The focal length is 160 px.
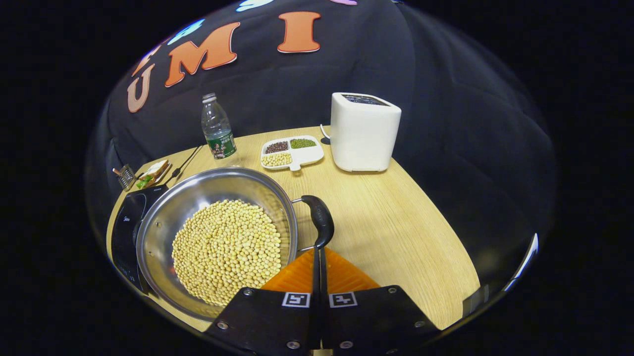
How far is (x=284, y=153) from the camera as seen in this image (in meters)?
0.373

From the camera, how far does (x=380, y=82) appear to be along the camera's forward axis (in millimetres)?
499

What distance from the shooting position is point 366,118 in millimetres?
242

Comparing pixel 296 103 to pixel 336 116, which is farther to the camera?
pixel 296 103

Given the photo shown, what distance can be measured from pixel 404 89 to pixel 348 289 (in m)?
0.753

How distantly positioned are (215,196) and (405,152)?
0.789 metres

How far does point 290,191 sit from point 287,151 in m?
0.139

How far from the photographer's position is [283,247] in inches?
7.54

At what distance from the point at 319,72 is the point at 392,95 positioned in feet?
1.062

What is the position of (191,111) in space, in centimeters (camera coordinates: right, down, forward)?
(-52.1, -32.9, 43.8)

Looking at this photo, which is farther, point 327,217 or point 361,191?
point 361,191

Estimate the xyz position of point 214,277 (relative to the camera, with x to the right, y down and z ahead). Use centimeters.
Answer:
(-14.1, 14.9, 14.4)

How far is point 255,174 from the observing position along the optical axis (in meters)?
0.230

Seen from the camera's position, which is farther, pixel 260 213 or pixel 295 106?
pixel 295 106

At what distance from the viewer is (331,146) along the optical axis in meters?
0.387

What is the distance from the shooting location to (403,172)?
1.086 feet

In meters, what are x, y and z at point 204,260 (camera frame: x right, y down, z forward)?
(-0.168, 0.134, 0.162)

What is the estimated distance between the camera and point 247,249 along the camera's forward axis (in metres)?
0.189

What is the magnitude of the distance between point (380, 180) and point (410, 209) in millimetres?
95

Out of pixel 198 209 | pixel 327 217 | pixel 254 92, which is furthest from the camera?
pixel 254 92

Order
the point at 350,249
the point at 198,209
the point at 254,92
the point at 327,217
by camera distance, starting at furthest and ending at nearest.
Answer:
1. the point at 254,92
2. the point at 198,209
3. the point at 350,249
4. the point at 327,217

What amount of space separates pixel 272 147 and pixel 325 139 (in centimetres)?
15.9

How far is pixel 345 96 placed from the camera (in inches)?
12.82
